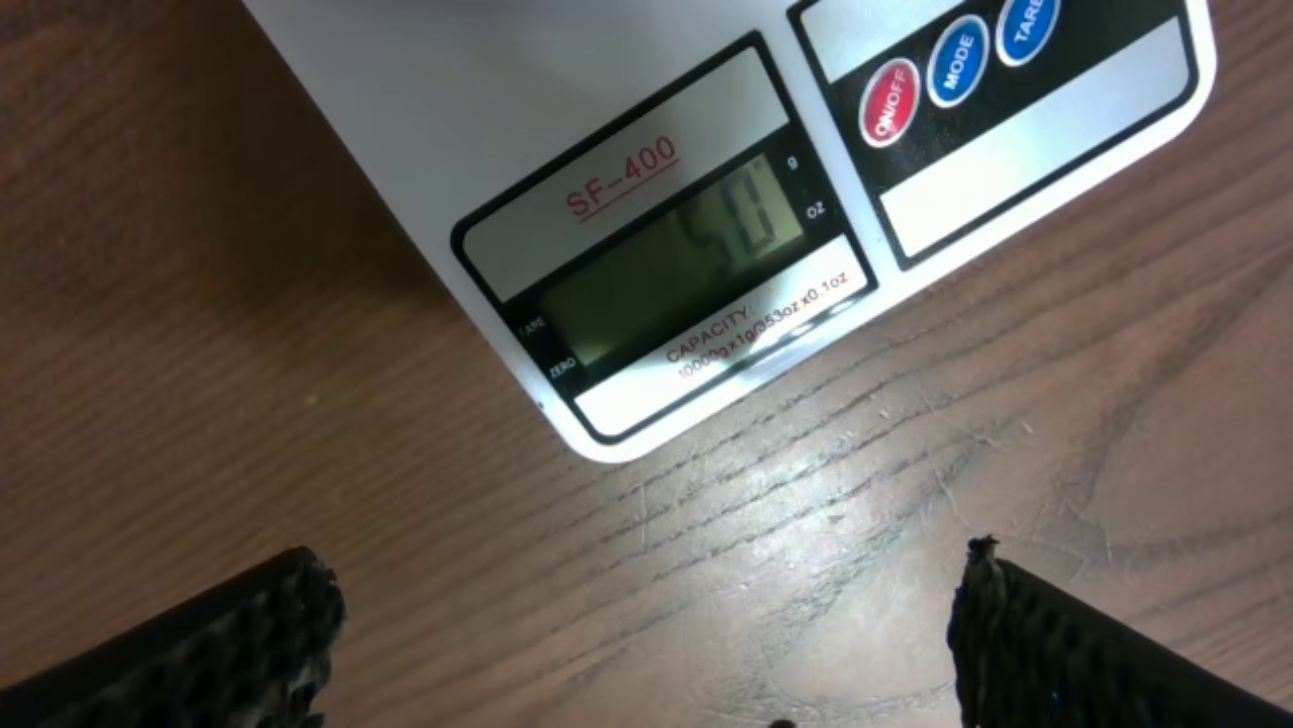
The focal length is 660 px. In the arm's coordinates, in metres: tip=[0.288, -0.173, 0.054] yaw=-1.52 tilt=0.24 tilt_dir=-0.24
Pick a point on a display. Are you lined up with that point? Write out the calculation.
Display: at (712, 243)
Going straight down, the gripper lands at: (630, 466)
Offset right in the picture ≈ 0.015 m
Offset up in the picture ≈ 0.048 m
Picture right, in the arm's axes = (cos(yaw), sin(yaw)) = (cos(-1.52), sin(-1.52)) = (0.051, -0.999)
Picture up, in the arm's axes = (-sin(yaw), cos(yaw)) = (0.999, 0.051)
Move = offset right · picture right + offset up · picture up = 0.015 · (0.051, -0.999) + 0.048 · (0.999, 0.051) = (0.049, -0.013) m
Target = tip + move = (0.288, -0.173) + (0.049, -0.013) = (0.337, -0.186) m
Length of the move = √(0.049² + (-0.013)²) = 0.051 m
Lined up (within 0.02 m)? 0.051 ≥ 0.02, so no
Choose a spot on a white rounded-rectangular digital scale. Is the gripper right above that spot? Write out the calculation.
White rounded-rectangular digital scale: at (683, 174)
Going straight down, the gripper lands at: (630, 466)
Offset right in the picture ≈ 0.010 m
Offset up in the picture ≈ 0.061 m
Picture right, in the arm's axes = (cos(yaw), sin(yaw)) = (cos(-1.52), sin(-1.52)) = (0.051, -0.999)
Picture up, in the arm's axes = (-sin(yaw), cos(yaw)) = (0.999, 0.051)
Move = offset right · picture right + offset up · picture up = 0.010 · (0.051, -0.999) + 0.061 · (0.999, 0.051) = (0.061, -0.007) m
Target = tip + move = (0.288, -0.173) + (0.061, -0.007) = (0.349, -0.180) m
Length of the move = √(0.061² + (-0.007)²) = 0.061 m
Lined up (within 0.02 m)? 0.061 ≥ 0.02, so no
